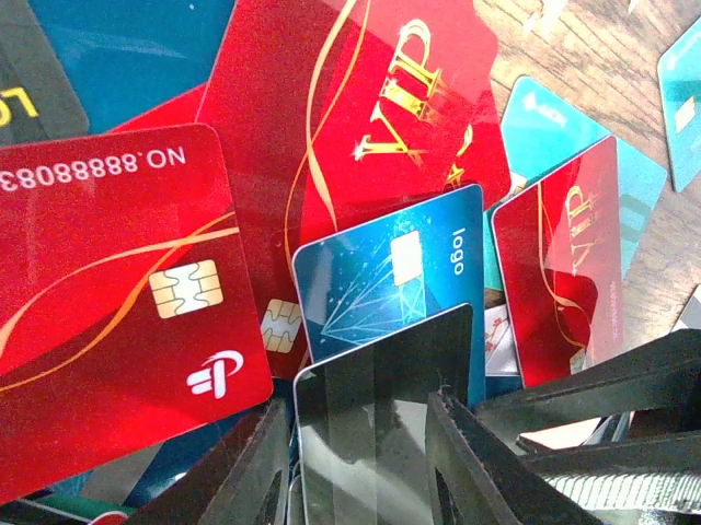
### Left or right: where is the red chip card at pixel (122, 317) relative to the jaws?
left

### What distance along the pointing axis separates the jaws from the glossy black card at pixel (378, 362)? No need to be exact. Don't use digits.
six millimetres

### Up or down in my own frame, to aim at the red chip card at pixel (122, 317)?
up

### Tell me the distance from the viewpoint to the red chip card at pixel (122, 317). No need to be exact. Don't use digits.
seventy millimetres

### What move in the plane at right angles to the fingers makes the tool tip face the glossy black card at pixel (378, 362) head-on? No need to be exact. Don't use digits.
right by five millimetres; up by twelve millimetres

